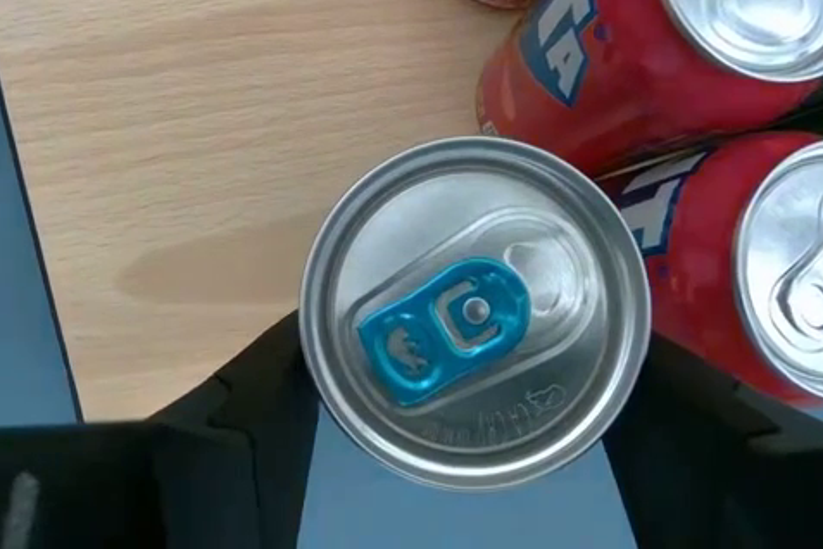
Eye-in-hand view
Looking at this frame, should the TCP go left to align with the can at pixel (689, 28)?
no
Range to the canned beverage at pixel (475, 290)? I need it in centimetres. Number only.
8.8
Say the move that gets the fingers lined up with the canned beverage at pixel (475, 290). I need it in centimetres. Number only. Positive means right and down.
(+0.0, -1.7)
